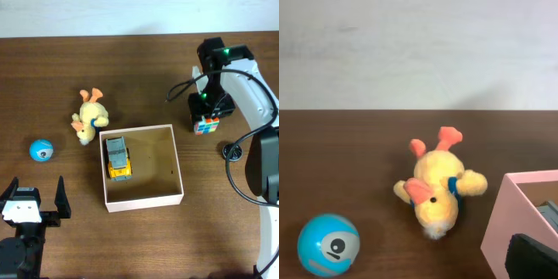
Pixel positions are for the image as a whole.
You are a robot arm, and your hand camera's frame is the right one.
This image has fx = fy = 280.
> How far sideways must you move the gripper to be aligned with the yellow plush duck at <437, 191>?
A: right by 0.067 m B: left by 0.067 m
A
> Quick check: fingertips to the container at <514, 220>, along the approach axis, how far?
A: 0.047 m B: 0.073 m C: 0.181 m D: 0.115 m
D
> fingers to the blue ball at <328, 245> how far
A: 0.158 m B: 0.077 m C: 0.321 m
A
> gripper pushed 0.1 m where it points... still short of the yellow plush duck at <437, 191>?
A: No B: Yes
B
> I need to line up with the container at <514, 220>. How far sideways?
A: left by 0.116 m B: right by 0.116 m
B
